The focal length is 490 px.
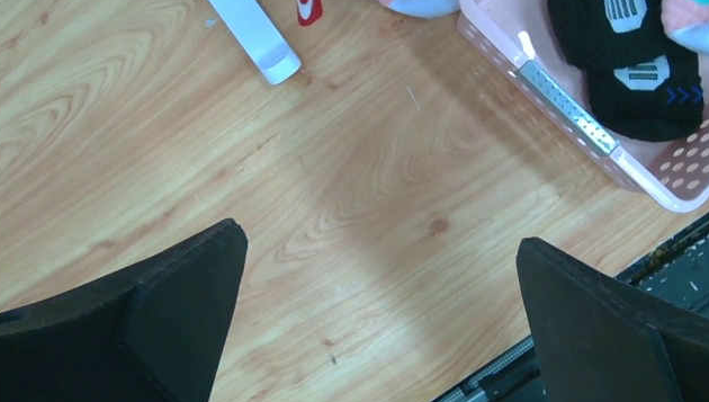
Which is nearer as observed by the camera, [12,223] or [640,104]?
[640,104]

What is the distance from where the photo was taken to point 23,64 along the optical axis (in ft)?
1.314

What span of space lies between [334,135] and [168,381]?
0.991 ft

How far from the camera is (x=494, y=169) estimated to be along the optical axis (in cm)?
38.5

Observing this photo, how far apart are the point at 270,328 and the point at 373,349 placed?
0.279 feet

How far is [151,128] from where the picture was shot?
0.398m

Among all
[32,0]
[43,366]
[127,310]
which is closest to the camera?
[43,366]

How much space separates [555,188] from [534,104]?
7.0 centimetres

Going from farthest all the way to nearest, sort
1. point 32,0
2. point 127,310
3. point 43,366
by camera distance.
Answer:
point 32,0
point 127,310
point 43,366

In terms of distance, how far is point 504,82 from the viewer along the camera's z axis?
380 mm

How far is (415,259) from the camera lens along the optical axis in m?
0.393

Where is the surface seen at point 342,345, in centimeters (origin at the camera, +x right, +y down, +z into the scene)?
(-0.9, 11.7, 40.2)

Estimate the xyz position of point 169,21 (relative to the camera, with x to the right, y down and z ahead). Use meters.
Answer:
(-0.149, -0.145, 0.392)

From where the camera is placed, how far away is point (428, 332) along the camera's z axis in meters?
0.397

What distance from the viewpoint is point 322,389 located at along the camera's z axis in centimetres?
40.5

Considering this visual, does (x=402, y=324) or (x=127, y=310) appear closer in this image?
(x=127, y=310)

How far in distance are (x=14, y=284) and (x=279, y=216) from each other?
0.228 m

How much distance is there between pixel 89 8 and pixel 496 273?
39.3 centimetres

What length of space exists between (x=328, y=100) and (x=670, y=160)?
0.873ft

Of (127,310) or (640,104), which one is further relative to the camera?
(640,104)

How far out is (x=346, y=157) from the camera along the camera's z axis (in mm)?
391

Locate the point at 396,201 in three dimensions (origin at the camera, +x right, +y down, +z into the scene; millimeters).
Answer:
(34, 0, 391)

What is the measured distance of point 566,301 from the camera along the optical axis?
0.107 m
